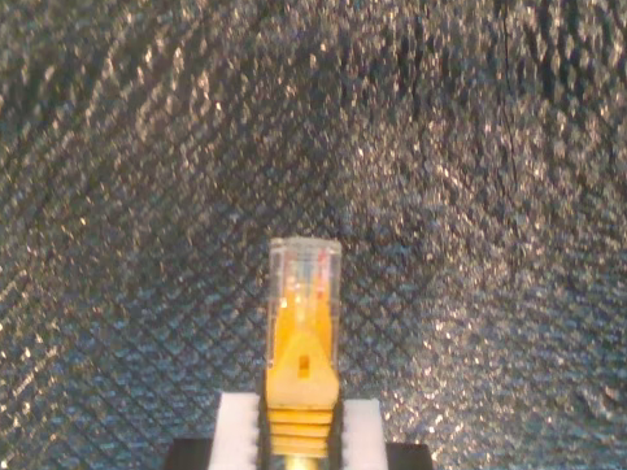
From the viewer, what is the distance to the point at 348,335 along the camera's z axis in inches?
13.89

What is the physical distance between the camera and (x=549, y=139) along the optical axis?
34.9 centimetres

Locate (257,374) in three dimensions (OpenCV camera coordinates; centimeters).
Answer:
(-2.5, 6.3, 35.3)

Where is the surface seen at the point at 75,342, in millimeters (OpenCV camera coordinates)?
(-107, 49, 358)

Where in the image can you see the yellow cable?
(300, 364)

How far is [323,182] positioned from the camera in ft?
1.157

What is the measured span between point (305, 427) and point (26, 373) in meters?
0.266

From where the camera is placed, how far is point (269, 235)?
0.354 meters

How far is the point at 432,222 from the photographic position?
35.1cm

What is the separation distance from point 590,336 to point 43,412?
24.6 cm

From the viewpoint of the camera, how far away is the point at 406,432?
1.153ft

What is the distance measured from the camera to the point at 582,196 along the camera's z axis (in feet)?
1.146

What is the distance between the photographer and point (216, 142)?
354 mm

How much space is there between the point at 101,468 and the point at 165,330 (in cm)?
15.0

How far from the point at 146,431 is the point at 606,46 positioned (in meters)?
0.265
